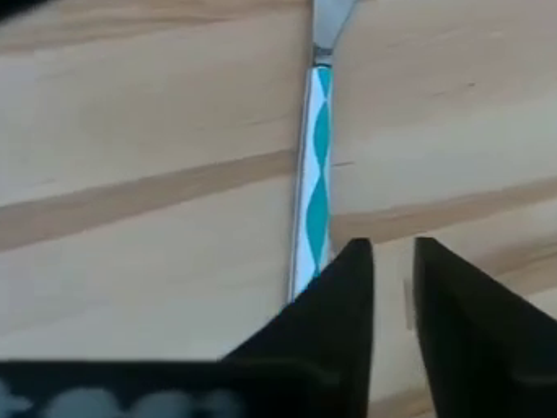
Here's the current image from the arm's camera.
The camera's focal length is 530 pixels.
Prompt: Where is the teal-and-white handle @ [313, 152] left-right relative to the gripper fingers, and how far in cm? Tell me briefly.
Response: Roughly 2.3cm to the left for the teal-and-white handle @ [313, 152].

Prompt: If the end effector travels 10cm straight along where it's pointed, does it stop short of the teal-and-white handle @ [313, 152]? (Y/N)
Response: N

